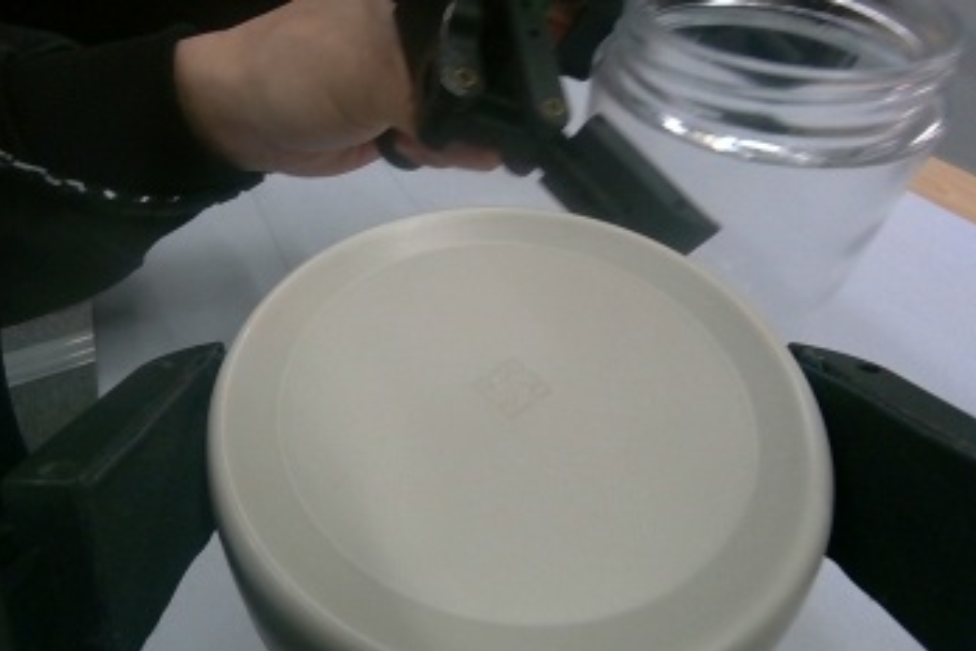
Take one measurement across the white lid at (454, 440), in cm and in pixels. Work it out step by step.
Real size ≈ 7.6 cm
Edge pixels: (211, 440), (825, 440)
Apparent size = 825 - 211 = 614 px
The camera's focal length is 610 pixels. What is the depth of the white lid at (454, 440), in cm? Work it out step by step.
Depth = focal length × real size / apparent size = 610 × 7.6 / 614 = 7.6 cm
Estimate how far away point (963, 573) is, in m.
0.064
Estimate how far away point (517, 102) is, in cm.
14.1
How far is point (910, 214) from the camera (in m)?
0.390
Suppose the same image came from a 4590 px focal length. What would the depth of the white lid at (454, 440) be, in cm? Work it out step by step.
Depth = focal length × real size / apparent size = 4590 × 7.6 / 614 = 56.8 cm
